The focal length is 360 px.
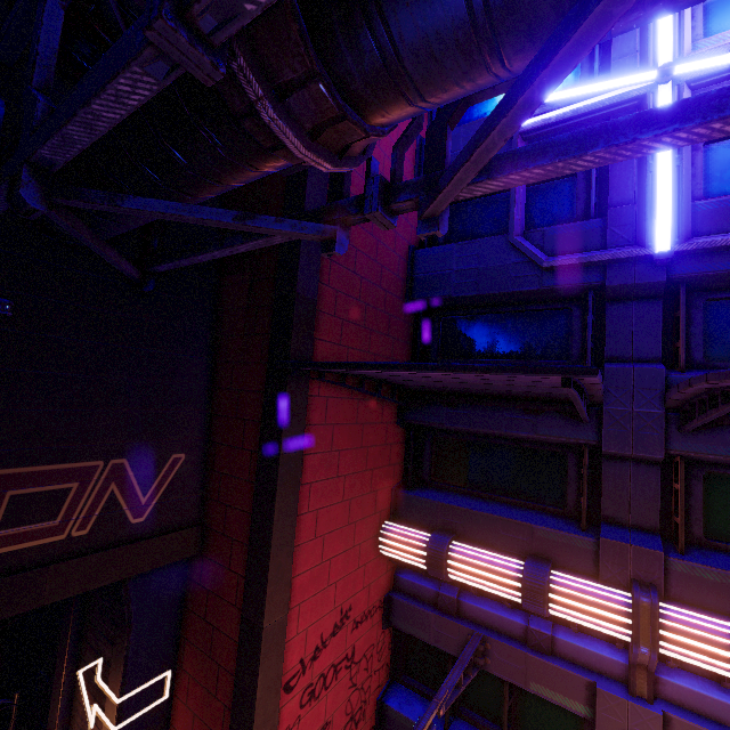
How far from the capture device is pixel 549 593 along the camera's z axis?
634cm

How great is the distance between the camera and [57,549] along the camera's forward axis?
4914 mm

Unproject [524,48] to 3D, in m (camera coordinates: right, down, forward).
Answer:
(0.84, -1.67, 1.92)

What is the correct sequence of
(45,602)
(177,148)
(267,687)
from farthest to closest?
(267,687) → (45,602) → (177,148)

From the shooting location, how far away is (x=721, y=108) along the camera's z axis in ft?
6.86

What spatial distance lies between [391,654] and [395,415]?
226 inches

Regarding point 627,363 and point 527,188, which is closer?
point 627,363

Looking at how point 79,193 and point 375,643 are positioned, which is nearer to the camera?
point 79,193

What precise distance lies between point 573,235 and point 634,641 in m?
7.05

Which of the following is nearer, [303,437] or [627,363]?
[303,437]

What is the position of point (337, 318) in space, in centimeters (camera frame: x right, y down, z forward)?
(-53, -87, 687)

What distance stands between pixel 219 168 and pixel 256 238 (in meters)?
1.16

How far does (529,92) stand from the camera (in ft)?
5.82

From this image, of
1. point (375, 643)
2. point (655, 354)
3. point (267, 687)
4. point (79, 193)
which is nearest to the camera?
point (79, 193)

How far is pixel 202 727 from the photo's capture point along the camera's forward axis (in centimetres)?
604

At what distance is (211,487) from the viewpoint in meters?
6.64

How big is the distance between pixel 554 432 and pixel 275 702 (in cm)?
649

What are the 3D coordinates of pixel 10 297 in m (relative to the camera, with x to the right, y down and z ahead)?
(-4.55, -0.87, 4.69)

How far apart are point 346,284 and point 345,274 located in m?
0.19

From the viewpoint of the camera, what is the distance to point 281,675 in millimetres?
5613

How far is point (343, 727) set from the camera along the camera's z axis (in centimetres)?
728

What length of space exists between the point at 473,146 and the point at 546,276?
6.09 m

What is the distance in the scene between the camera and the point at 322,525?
6.61m
